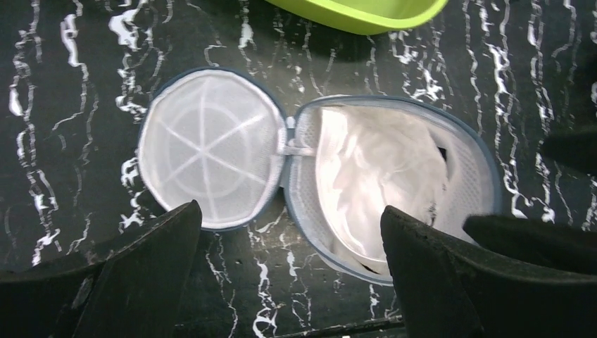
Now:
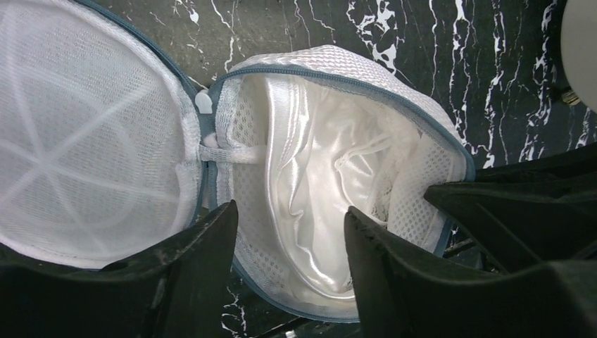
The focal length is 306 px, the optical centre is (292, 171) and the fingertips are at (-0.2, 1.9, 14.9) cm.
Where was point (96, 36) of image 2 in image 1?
[244, 89]
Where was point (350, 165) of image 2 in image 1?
[392, 182]
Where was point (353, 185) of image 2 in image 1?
[395, 197]
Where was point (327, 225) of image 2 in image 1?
[367, 215]
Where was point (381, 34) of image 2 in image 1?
[430, 102]
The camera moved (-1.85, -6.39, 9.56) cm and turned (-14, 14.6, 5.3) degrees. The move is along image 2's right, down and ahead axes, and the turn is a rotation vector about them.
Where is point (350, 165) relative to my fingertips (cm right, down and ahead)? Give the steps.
In image 1: (392, 182)
Lens distortion: small
Without the rotation = (392, 182) rotated by (14, -14.6, -5.3) degrees = (309, 102)
Parallax in y = 102 − 165 = -63 px
Pixels from centre = 102 − 171 = -69 px
Depth = (focal length × move down − pixels from centre × move ahead) / parallax = (306 × (-6.39) − (-69) × 9.56) / (-63) = (-1955.34 − (-659.64)) / (-63) = -1295.7 / (-63) = 20.6 cm
Right of the camera = (x − centre x) × depth / focal length = (350 − 292) × 20.6 / 306 = 3.9 cm
Down from the camera = (y − centre y) × depth / focal length = (165 − 171) × 20.6 / 306 = -0.4 cm
Offset = (right, down, depth) − fingertips = (3.9, -0.4, 20.6) − (-0.2, 1.9, 14.9) = (4.1, -2.3, 5.7) cm
Would closing now pinch that exact spot? no
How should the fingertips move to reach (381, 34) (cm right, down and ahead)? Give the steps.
In image 1: (430, 102)
Lens distortion: small
Without the rotation = (430, 102) rotated by (14, -14.6, -5.3) degrees = (342, 16)
Parallax in x = 342 − 381 = -39 px
Pixels from centre = 342 − 292 = 50 px
Depth = (focal length × move right − pixels from centre × move ahead) / parallax = (306 × (-1.85) − 50 × 9.56) / (-39) = (-566.1 − 478) / (-39) = -1044.1 / (-39) = 26.8 cm
Right of the camera ≈ 7.8 cm
Down from the camera ≈ -12.1 cm
Offset = (right, down, depth) − fingertips = (7.8, -12.1, 26.8) − (-0.2, 1.9, 14.9) = (8.0, -14.0, 11.9) cm
Would closing now pinch that exact spot? no
